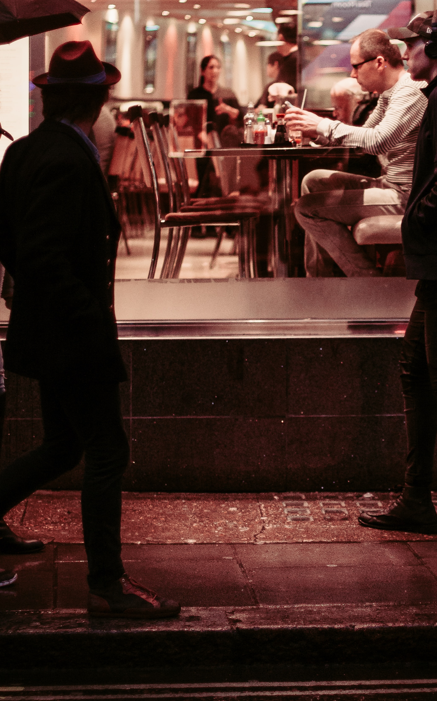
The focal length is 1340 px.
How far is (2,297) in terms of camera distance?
6.16 metres

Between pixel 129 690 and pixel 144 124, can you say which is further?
pixel 144 124

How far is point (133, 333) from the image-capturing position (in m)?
7.17

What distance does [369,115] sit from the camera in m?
7.93

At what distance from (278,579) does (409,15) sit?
4.88m

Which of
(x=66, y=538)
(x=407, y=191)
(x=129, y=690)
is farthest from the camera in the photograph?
(x=407, y=191)

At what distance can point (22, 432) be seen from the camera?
6.90 meters

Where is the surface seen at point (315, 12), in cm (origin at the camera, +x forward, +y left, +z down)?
(921, -67, -235)

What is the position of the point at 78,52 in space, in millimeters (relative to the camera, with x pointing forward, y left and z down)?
(4743, 498, -1059)

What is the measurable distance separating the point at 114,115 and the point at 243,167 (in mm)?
879

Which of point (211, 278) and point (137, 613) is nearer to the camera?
point (137, 613)

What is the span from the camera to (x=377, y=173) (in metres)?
7.76

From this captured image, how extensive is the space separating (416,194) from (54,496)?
2.52 metres

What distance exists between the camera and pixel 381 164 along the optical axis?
7.74m

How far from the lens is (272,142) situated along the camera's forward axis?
849 cm

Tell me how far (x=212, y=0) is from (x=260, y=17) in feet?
1.28

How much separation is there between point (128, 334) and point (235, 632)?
2.72 metres

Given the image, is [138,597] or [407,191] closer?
[138,597]

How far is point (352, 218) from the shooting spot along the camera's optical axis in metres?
7.84

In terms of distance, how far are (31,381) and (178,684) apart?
2.65 meters

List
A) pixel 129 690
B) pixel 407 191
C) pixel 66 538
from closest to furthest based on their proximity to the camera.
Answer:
pixel 129 690 < pixel 66 538 < pixel 407 191

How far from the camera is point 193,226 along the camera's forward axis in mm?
8456

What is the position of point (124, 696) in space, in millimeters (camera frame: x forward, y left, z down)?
(4410, 302, 1119)
